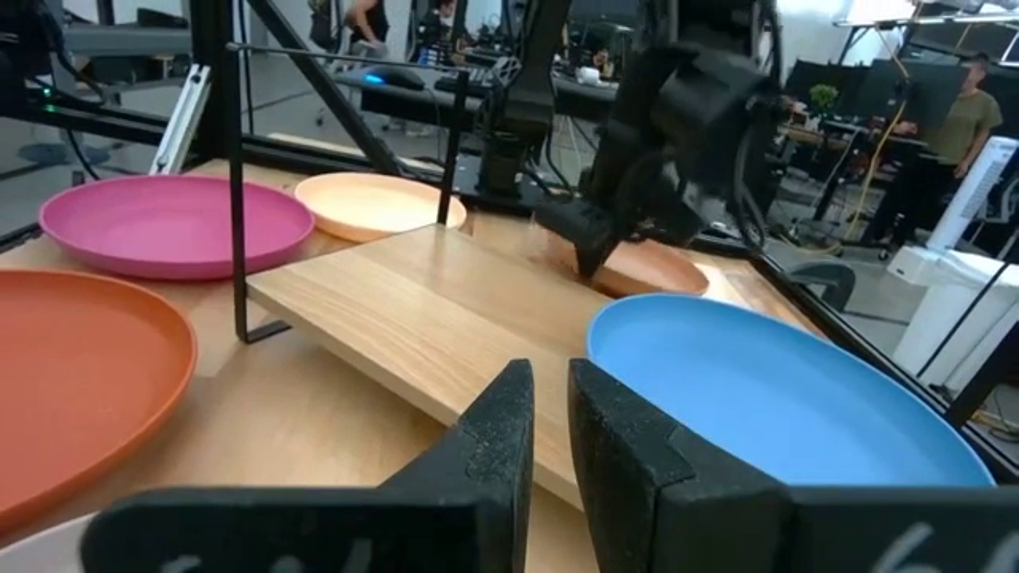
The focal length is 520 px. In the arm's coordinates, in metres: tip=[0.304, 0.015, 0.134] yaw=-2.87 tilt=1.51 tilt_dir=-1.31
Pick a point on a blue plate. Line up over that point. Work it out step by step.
Blue plate: at (776, 395)
Where the gripper would land: below the picture
Error right in the picture ≈ 0.189 m
Error up in the picture ≈ 0.184 m
Picture right, in the arm's axes = (cos(yaw), sin(yaw)) = (cos(-2.87), sin(-2.87)) = (-0.963, -0.268)
Picture up, in the arm's axes = (-sin(yaw), cos(yaw)) = (0.268, -0.963)
Move = error right · picture right + error up · picture up = 0.189 · (-0.963, -0.268) + 0.184 · (0.268, -0.963) = (-0.133, -0.228) m
Goal = tip + move = (0.304, 0.015) + (-0.133, -0.228) = (0.171, -0.213) m
Distance to move = √((-0.133)² + (-0.228)²) = 0.264 m
Lined up before the move (within 0.02 m)? 0.264 ≥ 0.02, so no
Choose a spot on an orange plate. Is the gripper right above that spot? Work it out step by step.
Orange plate: at (97, 339)
Where the gripper would land: below the picture
Error right in the picture ≈ -0.223 m
Error up in the picture ≈ 0.163 m
Picture right, in the arm's axes = (cos(yaw), sin(yaw)) = (cos(-2.87), sin(-2.87)) = (-0.963, -0.268)
Picture up, in the arm's axes = (-sin(yaw), cos(yaw)) = (0.268, -0.963)
Move = error right · picture right + error up · picture up = -0.223 · (-0.963, -0.268) + 0.163 · (0.268, -0.963) = (0.258, -0.097) m
Goal = tip + move = (0.304, 0.015) + (0.258, -0.097) = (0.562, -0.082) m
Distance to move = √(0.258² + (-0.097)²) = 0.276 m
Lined up (within 0.02 m)? 0.276 ≥ 0.02, so no
